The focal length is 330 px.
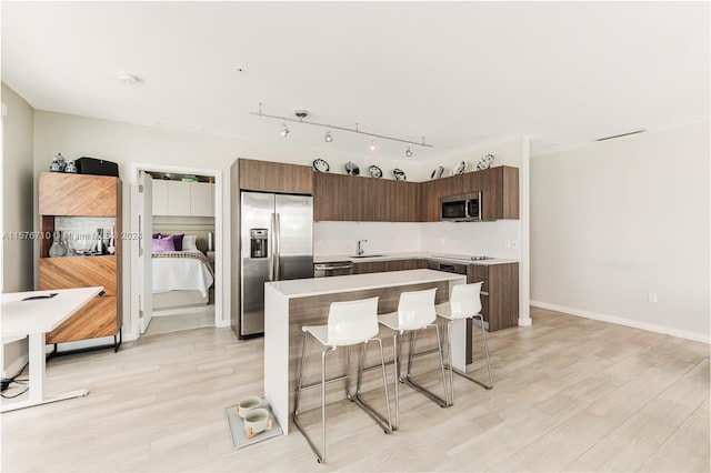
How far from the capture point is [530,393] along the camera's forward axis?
2723mm

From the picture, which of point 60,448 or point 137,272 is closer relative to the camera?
point 60,448

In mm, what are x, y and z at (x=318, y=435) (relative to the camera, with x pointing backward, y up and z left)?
(-2189, -1329, 248)

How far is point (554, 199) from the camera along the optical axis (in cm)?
547

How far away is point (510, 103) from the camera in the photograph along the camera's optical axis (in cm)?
346

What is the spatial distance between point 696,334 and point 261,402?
5117mm

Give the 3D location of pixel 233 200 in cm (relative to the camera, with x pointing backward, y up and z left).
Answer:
(-429, 47, 159)

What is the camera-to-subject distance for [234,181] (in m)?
4.24

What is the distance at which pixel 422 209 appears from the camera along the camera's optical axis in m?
6.07

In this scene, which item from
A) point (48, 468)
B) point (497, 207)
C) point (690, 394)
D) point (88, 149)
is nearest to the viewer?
point (48, 468)

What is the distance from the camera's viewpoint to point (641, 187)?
445 cm

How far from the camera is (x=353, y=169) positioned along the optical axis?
5586 mm

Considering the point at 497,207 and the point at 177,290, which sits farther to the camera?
the point at 177,290

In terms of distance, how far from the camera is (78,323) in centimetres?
343

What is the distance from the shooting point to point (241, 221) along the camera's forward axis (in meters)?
4.05

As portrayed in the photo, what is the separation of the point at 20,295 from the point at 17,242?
0.87 metres

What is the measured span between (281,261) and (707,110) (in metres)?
5.14

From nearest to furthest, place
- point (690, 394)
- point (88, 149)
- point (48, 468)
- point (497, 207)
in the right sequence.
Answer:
point (48, 468)
point (690, 394)
point (88, 149)
point (497, 207)

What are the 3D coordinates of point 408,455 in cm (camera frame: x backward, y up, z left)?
(-198, -132, -32)

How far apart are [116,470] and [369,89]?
334cm

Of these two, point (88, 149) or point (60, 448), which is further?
point (88, 149)

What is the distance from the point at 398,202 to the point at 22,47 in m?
4.77

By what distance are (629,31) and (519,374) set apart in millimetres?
2814
